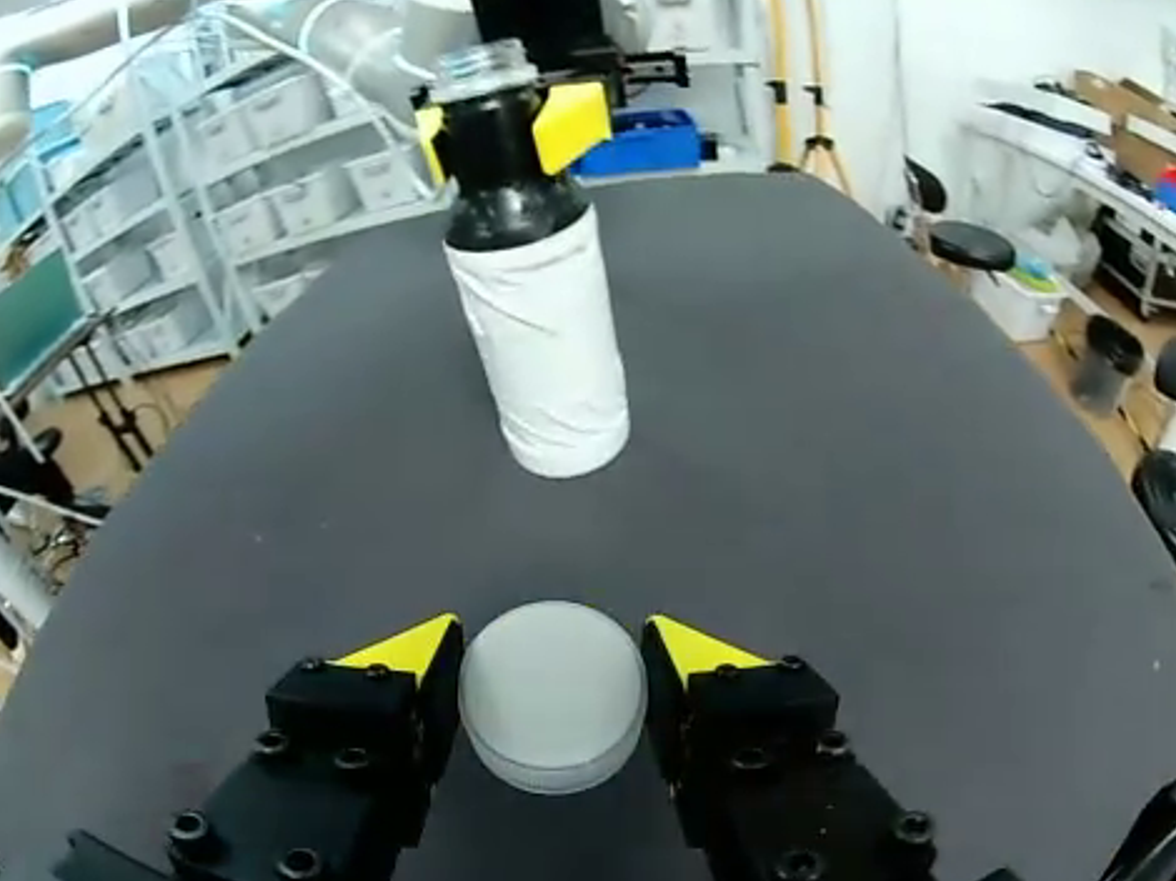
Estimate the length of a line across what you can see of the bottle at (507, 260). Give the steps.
Real size ≈ 6.0 cm
Opposite edges: (450, 265), (602, 253)
Size in pixels = √((602 − 450)² + (265 − 253)²) = 152 px
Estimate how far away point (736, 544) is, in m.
0.209
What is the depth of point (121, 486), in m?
1.584
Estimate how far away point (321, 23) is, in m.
0.382
